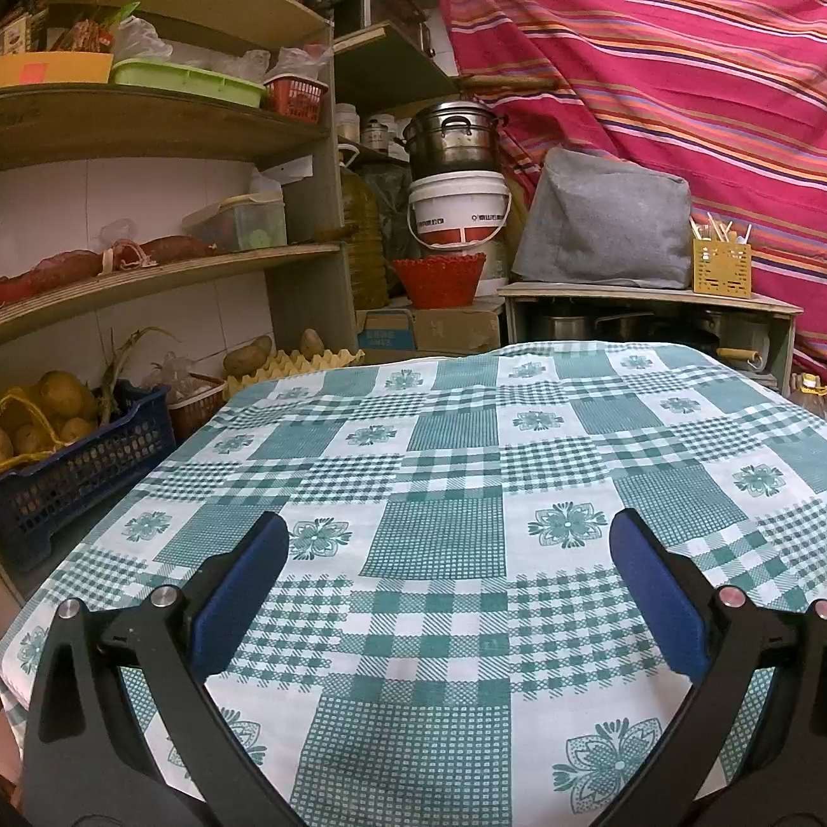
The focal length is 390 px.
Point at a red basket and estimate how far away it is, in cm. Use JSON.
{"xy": [441, 280], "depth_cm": 88.2}
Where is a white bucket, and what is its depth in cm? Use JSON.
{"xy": [460, 210], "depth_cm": 99.0}
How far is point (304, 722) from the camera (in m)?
0.11
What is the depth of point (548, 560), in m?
0.20
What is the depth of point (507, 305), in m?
0.89
